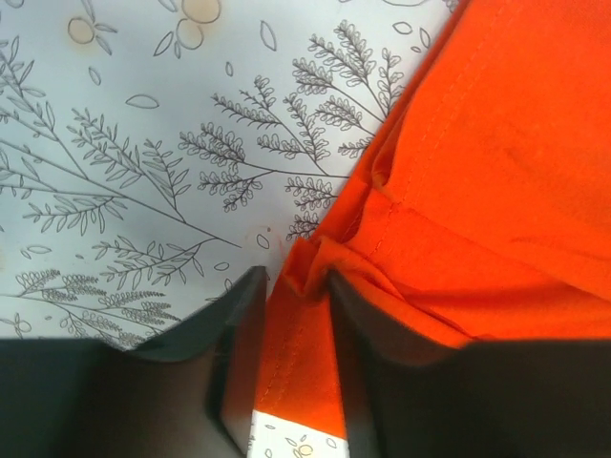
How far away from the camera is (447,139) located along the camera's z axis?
135mm

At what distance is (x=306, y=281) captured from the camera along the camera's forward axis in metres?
0.148

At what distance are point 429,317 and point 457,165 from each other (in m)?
0.064

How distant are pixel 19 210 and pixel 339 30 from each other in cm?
14.1

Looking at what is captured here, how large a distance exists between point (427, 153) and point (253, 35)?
0.074 metres

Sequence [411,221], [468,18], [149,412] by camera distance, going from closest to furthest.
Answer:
[149,412]
[468,18]
[411,221]

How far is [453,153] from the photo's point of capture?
5.38 inches

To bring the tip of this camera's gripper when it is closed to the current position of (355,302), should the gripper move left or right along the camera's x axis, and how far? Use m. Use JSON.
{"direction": "right", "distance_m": 0.017}

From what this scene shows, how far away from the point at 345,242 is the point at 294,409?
0.249ft

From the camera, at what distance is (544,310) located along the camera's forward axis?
15.8 cm

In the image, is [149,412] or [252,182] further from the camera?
[252,182]

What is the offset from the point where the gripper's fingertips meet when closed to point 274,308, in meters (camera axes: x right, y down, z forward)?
(-0.008, 0.013, 0.005)

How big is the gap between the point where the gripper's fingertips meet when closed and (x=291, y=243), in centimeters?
1.5

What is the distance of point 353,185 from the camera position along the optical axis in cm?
14.5

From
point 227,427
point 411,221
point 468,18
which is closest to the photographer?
point 227,427

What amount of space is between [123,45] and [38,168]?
57mm

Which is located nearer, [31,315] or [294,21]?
[294,21]

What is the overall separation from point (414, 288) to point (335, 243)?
0.136 ft

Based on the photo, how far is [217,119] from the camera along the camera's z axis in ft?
0.453

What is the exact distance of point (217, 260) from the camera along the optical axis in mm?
157

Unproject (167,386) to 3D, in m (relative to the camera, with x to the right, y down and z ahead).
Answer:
(-0.017, 0.020, 0.047)

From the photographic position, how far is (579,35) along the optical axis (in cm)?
12.9

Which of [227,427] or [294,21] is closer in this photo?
[227,427]

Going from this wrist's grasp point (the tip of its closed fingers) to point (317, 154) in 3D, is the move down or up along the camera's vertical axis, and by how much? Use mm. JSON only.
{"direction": "up", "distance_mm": 48}

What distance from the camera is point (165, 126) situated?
0.454 ft

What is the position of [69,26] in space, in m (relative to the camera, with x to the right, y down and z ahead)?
(-0.078, -0.071, 0.127)

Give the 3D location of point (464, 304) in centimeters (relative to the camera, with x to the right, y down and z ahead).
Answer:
(7.0, 3.1, 15.8)
